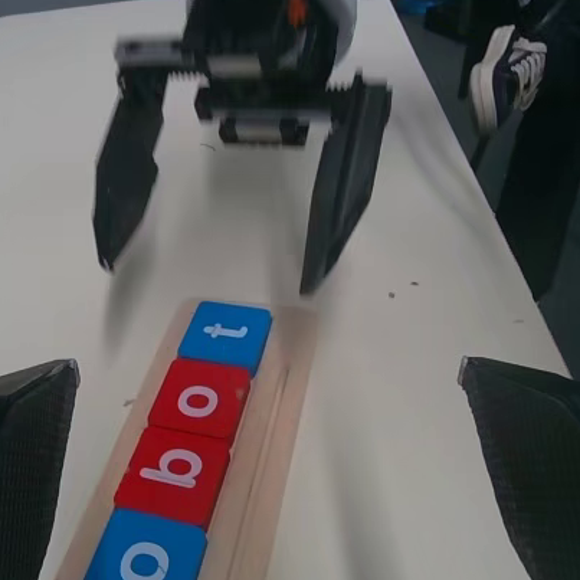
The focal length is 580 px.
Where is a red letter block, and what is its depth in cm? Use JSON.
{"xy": [177, 468], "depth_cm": 18.2}
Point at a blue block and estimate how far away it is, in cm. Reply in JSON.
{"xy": [146, 564], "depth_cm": 16.2}
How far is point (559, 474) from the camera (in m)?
0.07
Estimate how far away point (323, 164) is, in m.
0.20
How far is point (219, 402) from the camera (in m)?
0.20
